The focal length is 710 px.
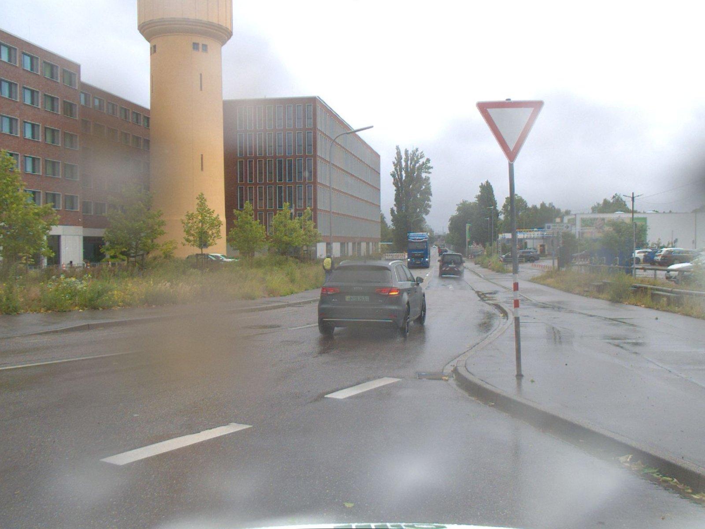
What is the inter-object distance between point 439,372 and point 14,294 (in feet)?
39.8

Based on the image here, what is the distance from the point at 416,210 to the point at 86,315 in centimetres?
1282

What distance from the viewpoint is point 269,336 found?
13.2m

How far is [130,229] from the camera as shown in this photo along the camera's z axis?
3681 cm

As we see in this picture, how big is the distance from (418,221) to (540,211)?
120 ft

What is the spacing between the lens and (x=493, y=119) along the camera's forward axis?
28.5 ft

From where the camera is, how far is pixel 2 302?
17.0m

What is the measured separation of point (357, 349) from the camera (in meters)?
11.3

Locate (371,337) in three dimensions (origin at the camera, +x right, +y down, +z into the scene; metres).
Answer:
(0.35, 1.27, 12.92)

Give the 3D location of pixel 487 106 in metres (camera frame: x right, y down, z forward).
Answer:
(1.65, -1.84, 8.70)

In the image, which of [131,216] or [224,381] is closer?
[224,381]

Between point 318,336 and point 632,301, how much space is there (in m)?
12.3

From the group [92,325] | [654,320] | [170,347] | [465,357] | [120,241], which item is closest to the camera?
[465,357]

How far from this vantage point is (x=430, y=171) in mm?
8922

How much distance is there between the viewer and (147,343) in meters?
12.1

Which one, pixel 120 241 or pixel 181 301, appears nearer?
pixel 181 301

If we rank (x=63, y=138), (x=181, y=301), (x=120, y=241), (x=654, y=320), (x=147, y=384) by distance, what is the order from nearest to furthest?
(x=147, y=384) < (x=654, y=320) < (x=181, y=301) < (x=120, y=241) < (x=63, y=138)

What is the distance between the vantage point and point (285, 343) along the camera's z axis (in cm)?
1261

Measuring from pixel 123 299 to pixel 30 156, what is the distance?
2091 inches

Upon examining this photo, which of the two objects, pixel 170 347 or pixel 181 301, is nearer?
pixel 170 347

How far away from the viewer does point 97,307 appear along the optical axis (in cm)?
1875

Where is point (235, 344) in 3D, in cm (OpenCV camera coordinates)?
(-201, 131, 1230)

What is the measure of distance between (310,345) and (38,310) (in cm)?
900
